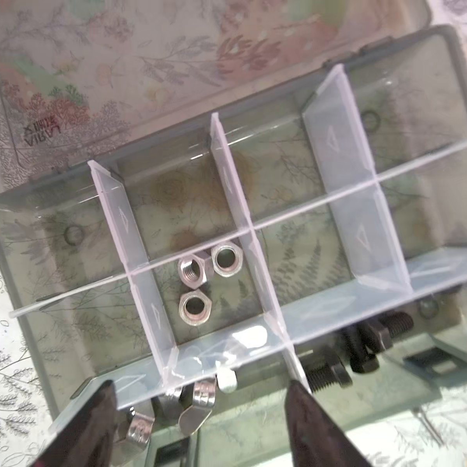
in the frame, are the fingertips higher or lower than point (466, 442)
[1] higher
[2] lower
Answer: 1
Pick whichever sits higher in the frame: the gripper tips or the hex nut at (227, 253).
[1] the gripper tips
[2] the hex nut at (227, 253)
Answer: 2
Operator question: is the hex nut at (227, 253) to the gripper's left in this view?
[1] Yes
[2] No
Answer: 2
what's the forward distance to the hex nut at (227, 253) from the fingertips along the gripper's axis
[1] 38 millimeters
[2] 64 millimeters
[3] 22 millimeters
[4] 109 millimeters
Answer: 4
